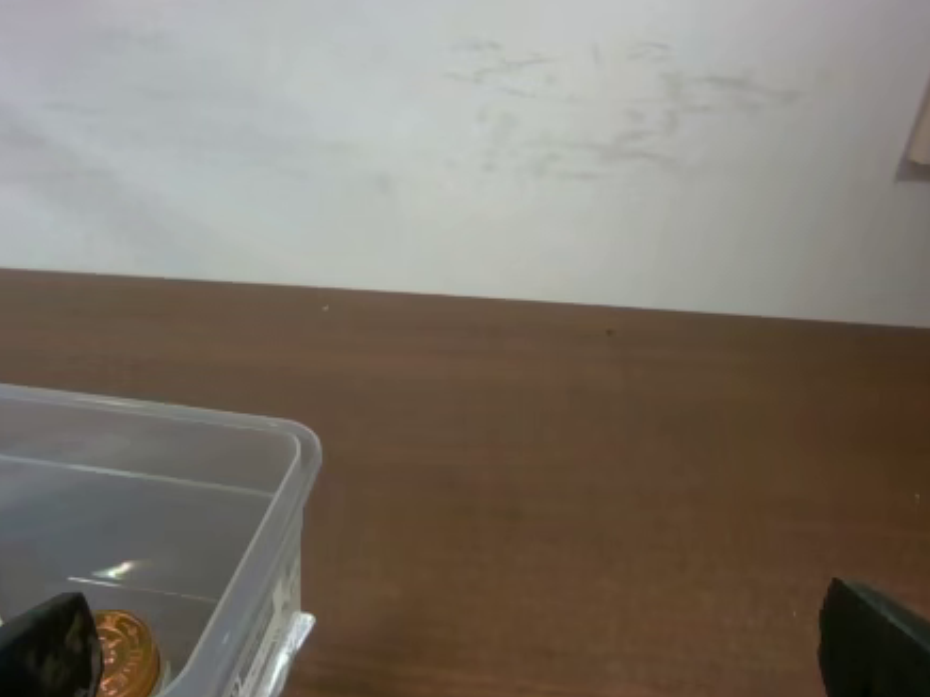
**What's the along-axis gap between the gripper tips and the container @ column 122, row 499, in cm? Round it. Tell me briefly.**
17 cm.

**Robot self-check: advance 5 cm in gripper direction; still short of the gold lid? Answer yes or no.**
yes

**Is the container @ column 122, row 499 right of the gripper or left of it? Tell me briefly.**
Left, I think.

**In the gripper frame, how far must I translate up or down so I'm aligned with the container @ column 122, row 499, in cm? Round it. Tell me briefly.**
Move the gripper 9 cm down.

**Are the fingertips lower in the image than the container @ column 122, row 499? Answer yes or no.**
Yes.

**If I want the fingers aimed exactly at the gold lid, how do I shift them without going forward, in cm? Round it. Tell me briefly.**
Move the gripper 10 cm left and 11 cm down.

